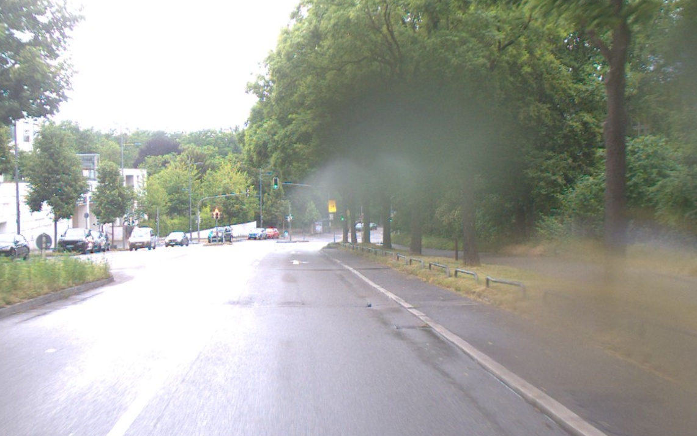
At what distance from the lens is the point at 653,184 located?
97.0 feet

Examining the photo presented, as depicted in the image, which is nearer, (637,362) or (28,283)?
(637,362)

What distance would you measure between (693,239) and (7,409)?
2089 centimetres

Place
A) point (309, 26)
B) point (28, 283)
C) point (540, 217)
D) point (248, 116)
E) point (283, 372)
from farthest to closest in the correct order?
point (248, 116) > point (540, 217) > point (309, 26) > point (28, 283) > point (283, 372)

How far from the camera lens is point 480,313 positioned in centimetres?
1595

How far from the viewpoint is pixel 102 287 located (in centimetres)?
2338

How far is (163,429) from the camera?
7276 mm

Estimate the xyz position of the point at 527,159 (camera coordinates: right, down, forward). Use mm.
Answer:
(6873, -2145, 38330)

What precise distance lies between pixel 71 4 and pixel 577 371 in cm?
1346

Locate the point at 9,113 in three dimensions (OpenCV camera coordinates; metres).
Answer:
(-6.23, -1.82, 17.87)

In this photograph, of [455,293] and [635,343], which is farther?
[455,293]

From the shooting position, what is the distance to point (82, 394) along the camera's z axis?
28.7ft

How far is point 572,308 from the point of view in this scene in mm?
13891

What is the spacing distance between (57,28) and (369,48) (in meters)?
9.04

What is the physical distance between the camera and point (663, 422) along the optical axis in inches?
292

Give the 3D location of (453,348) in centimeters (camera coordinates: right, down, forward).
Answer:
(127, 152, 1214)

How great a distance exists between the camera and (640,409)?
307 inches

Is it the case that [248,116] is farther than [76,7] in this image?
Yes

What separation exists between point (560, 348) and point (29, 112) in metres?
12.0

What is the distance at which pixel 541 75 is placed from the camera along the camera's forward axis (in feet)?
131

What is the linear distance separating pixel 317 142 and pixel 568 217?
990cm

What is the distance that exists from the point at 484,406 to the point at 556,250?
28.0 m

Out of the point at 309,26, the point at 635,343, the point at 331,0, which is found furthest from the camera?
the point at 309,26
